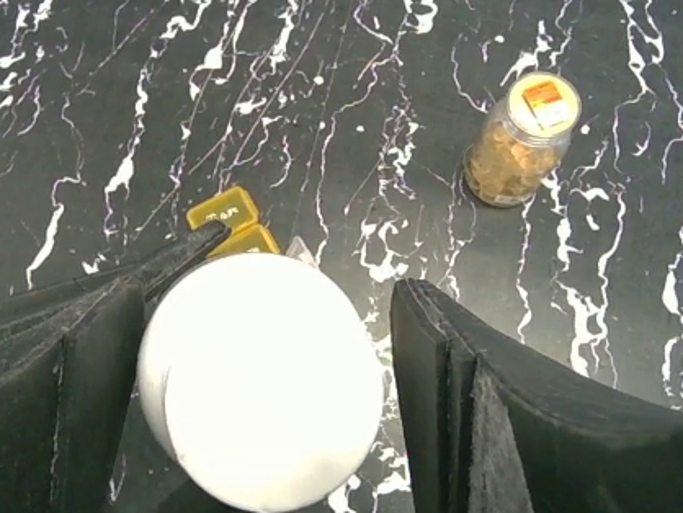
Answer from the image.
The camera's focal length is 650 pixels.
Measured point to point, the white round cap at pixel (258, 384) and the golden-amber bottle at pixel (520, 139) are 0.281 metres apart.
The distance from the camera to the golden-amber bottle at pixel (520, 139) is 0.355 metres.
The spot at pixel (526, 378) sits 0.088 metres from the camera.
In this image, the depth of the white round cap at pixel (258, 384) is roughly 0.112 metres.
As far as I can tell, the spot at pixel (422, 392) is 0.119 metres from the camera.
